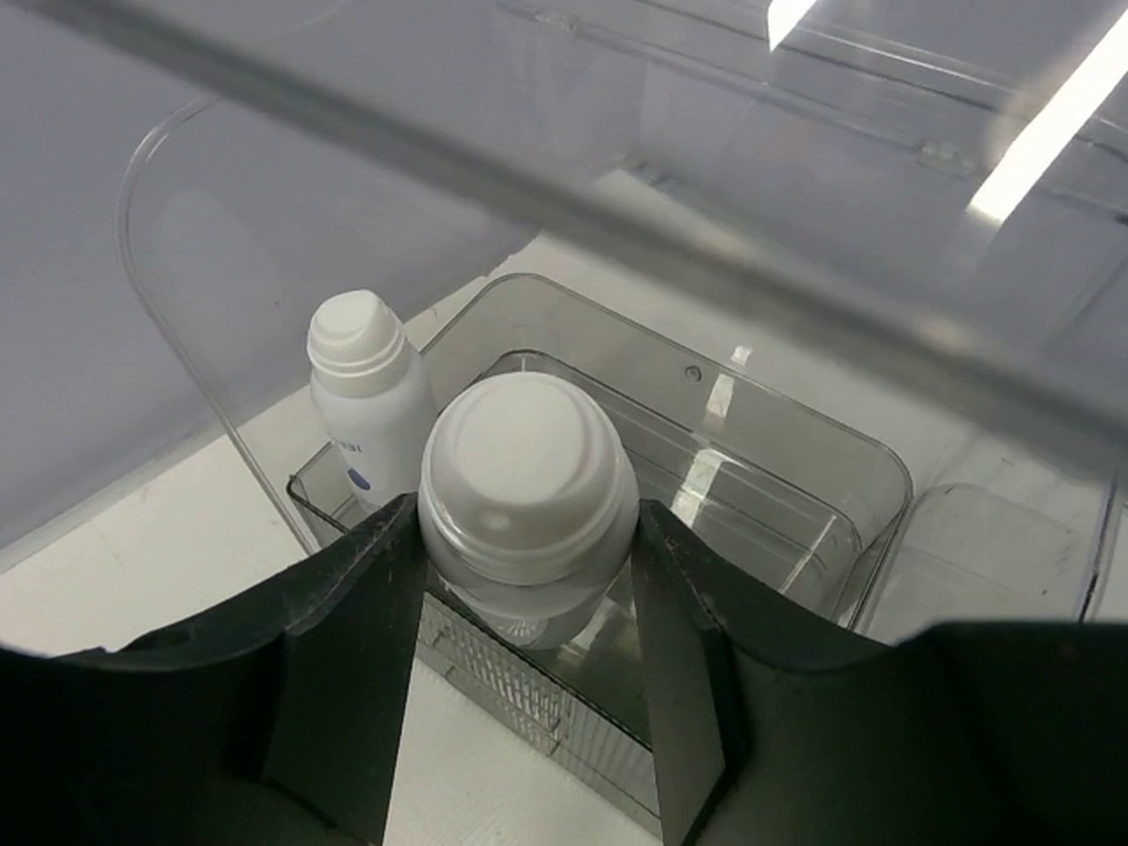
Hey, can you tell me if the round cap at x=358, y=344 is narrower than 0.066m?
Options: Yes | No
Yes
Toward which side of the image, left or right, must the round cap at x=358, y=344 move to be horizontally centred?
Options: right | left
right
